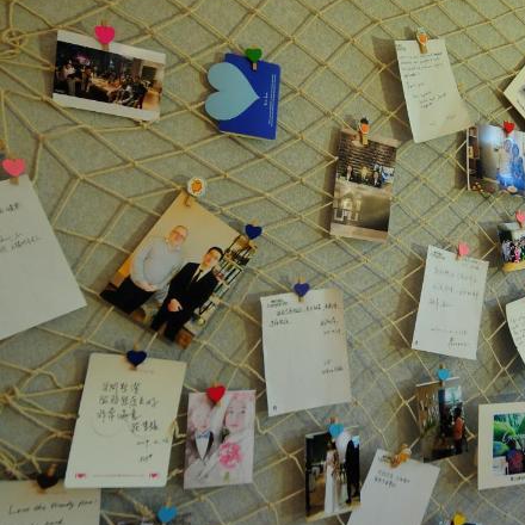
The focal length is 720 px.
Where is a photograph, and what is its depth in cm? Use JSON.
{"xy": [179, 271], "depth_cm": 75.8}
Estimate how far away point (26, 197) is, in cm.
69.9
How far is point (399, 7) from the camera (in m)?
0.907
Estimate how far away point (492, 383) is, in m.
0.975
